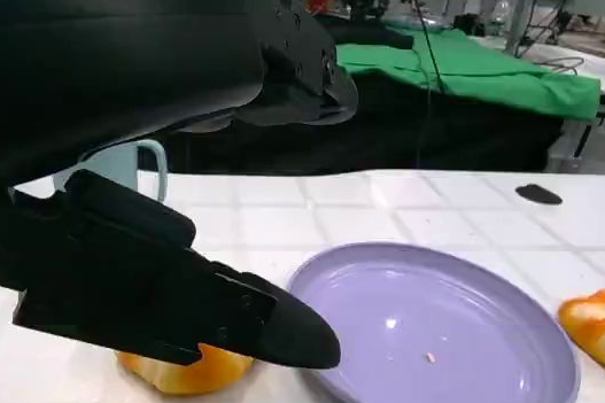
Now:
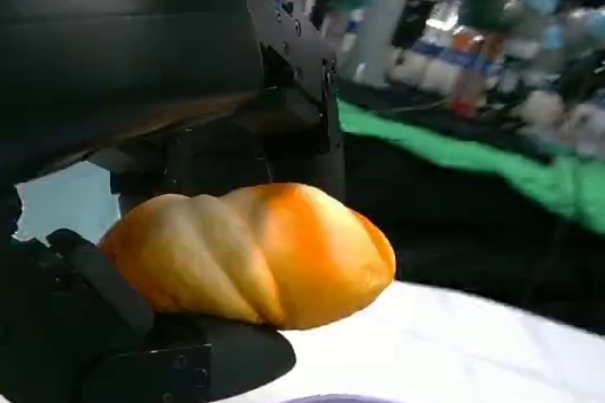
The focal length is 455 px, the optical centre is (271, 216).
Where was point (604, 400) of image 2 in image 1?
[475, 209]
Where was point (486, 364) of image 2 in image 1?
[404, 210]
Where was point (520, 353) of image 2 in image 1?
[422, 197]
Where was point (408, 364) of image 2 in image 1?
[358, 224]
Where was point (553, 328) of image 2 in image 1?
[439, 175]
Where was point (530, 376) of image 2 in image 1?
[431, 208]
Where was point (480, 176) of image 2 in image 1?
[364, 74]
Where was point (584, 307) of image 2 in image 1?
[457, 153]
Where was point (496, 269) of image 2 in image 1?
[392, 144]
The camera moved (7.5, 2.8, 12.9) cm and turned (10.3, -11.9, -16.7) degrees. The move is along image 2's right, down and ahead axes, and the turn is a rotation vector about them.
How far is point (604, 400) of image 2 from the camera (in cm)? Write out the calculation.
Same point in image 1: (475, 209)
Lens distortion: too large to triangulate
Depth by eye ≈ 34.1 cm
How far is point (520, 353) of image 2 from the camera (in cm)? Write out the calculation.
Same point in image 1: (422, 197)
Lens distortion: small
With the camera's turn undone = (422, 197) rotated by (-10.3, 11.9, 16.7) degrees = (526, 345)
Parallax in y = 345 - 353 = -8 px, too small to triangulate
Depth by eye ≈ 37.4 cm
